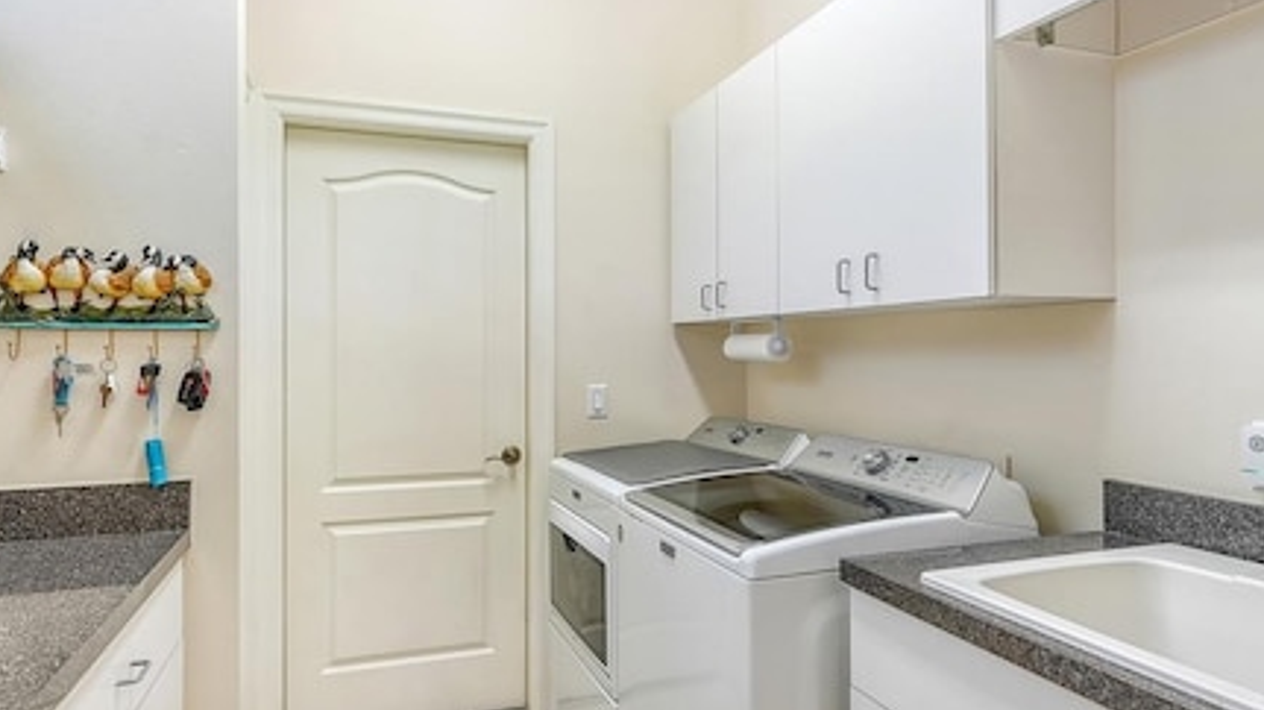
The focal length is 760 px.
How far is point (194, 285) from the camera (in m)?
1.548
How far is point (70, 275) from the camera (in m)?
1.471
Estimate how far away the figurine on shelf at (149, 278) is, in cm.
152.3
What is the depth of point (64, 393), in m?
1.488
